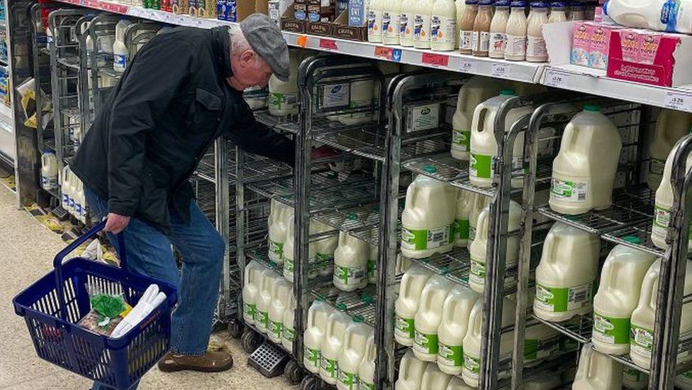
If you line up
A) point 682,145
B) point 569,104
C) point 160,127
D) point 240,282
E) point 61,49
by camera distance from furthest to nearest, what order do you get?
point 61,49, point 240,282, point 160,127, point 569,104, point 682,145

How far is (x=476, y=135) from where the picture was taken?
305 cm

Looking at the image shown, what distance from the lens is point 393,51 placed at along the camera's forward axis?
327 cm

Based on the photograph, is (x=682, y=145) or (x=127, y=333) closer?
(x=682, y=145)

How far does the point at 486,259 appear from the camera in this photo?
3.01 metres

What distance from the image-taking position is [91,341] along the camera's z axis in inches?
119

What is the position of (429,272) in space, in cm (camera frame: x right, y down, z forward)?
(32, 29, 345)

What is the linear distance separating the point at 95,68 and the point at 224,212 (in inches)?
61.3

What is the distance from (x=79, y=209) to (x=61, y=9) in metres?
1.30

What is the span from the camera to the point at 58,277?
333 centimetres

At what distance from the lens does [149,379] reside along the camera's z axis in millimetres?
4188

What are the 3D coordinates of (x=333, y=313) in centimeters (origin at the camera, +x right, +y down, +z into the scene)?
(-5, 51, 393)

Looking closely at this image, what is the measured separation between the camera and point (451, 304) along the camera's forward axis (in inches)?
130

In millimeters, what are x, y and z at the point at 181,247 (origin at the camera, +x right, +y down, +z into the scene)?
(-711, 226, 3920)

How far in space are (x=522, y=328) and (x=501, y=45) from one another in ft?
3.05

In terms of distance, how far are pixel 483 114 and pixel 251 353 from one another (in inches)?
76.0

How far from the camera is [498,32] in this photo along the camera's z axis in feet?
9.52

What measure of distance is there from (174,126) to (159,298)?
70 cm

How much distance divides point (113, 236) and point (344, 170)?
1.26m

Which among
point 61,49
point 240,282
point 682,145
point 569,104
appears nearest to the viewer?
point 682,145

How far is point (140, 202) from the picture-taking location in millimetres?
3484

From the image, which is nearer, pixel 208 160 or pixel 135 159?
pixel 135 159

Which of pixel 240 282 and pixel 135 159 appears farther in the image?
pixel 240 282
